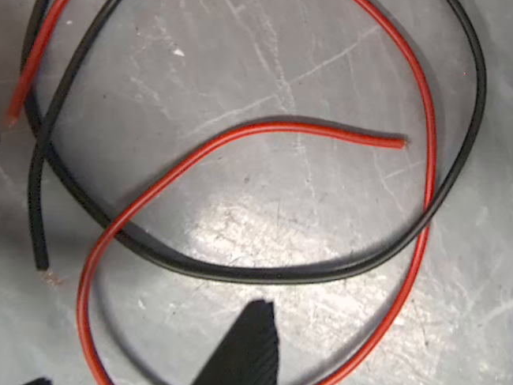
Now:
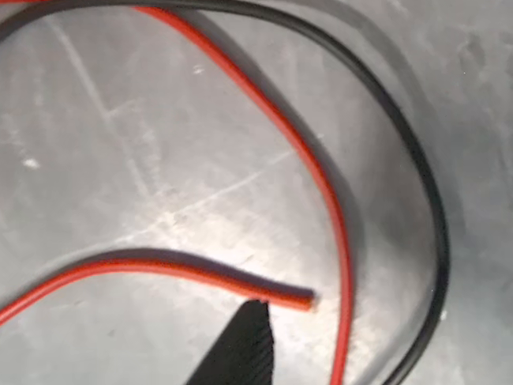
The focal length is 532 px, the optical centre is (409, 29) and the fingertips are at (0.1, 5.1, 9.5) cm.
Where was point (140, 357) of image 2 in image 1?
[270, 196]
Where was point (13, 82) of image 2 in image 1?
out of view
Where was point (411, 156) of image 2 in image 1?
[466, 23]
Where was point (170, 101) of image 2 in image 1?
out of view
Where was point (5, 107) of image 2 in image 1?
[156, 10]
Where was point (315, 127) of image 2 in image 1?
[393, 8]
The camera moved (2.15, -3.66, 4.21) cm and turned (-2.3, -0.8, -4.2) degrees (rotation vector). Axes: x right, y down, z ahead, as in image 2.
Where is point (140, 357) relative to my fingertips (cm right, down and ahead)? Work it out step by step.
Same point in image 1: (270, 196)
Lens distortion: small
Without the rotation = (270, 196) rotated by (2.3, 0.8, 4.2) degrees = (269, 162)
Shift in y = 162 − 357 = -195 px
Pixels from centre = 162 − 29 = 133 px
Depth = (focal length × move down − pixels from centre × move ahead) / shift = (532 × (-3.66) − 133 × 4.21) / (-195) = (-1947.12 − 559.93) / (-195) = -2507.05 / (-195) = 12.9 cm
Right of the camera ≈ -6.5 cm
Down from the camera ≈ 7.4 cm
Offset = (right, down, depth) − fingertips = (-6.5, 7.4, 12.9) − (0.1, 5.1, 9.5) = (-6.6, 2.3, 3.4) cm
Between the fingers? no
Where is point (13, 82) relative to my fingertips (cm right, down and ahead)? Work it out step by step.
Same point in image 1: out of view, so can't triangulate
Depth ≈ 13.1 cm
Right of the camera = (x − centre x) × depth / focal length = (13 − 409) × 13.1 / 532 = -9.8 cm
Down from the camera = (y − centre y) × depth / focal length = (82 − 29) × 13.1 / 532 = 1.3 cm
Offset = (right, down, depth) − fingertips = (-9.8, 1.3, 13.1) − (0.1, 5.1, 9.5) = (-9.9, -3.8, 3.6) cm
Between the fingers? no
